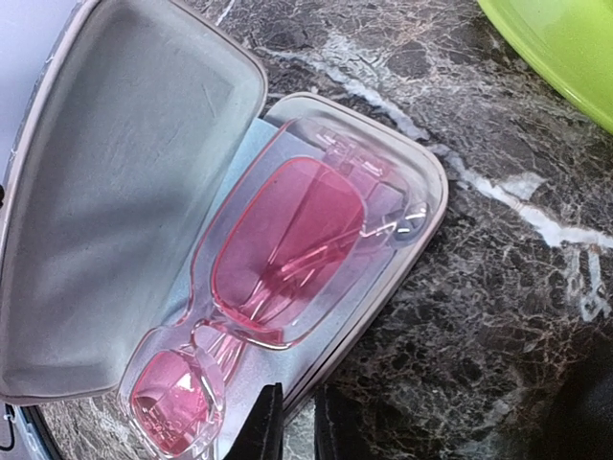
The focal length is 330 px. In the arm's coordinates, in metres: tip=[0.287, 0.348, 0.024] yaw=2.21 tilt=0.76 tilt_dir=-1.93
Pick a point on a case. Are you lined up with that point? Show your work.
Case: pixel (141, 131)
Going straight down, the gripper lands at: (298, 397)
Error right in the picture ≈ -0.028 m
Error up in the picture ≈ 0.077 m
Picture right, in the arm's axes = (cos(yaw), sin(yaw)) = (cos(2.21), sin(2.21)) = (-0.597, 0.803)
Picture up, in the arm's axes = (-sin(yaw), cos(yaw)) = (-0.803, -0.597)
Move = error right × picture right + error up × picture up = -0.028 × (-0.597, 0.803) + 0.077 × (-0.803, -0.597) = (-0.045, -0.068) m
Target = tip + move = (0.287, 0.348) + (-0.045, -0.068) = (0.242, 0.280) m
Length of the move = √((-0.045)² + (-0.068)²) = 0.082 m
Lined up (within 0.02 m)? 0.082 ≥ 0.02, so no
